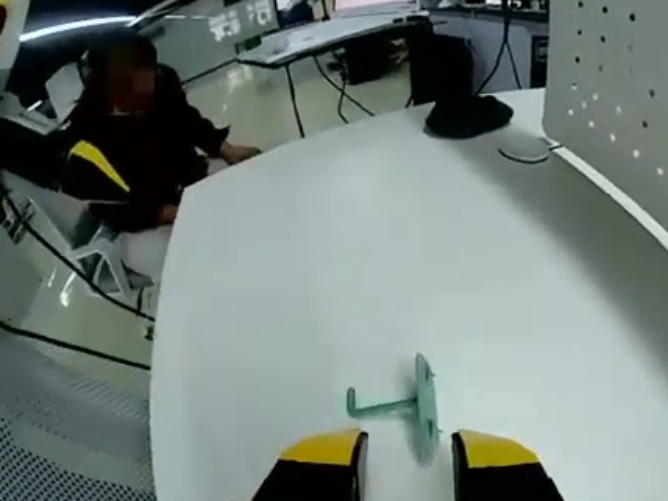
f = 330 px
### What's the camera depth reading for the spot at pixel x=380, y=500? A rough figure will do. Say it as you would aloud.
Eleven centimetres.

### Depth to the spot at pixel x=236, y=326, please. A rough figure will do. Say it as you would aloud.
Twenty-one centimetres.

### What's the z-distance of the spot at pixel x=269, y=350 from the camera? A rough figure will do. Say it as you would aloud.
Nineteen centimetres.

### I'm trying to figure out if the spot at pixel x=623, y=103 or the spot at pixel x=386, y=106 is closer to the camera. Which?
The spot at pixel x=623, y=103.

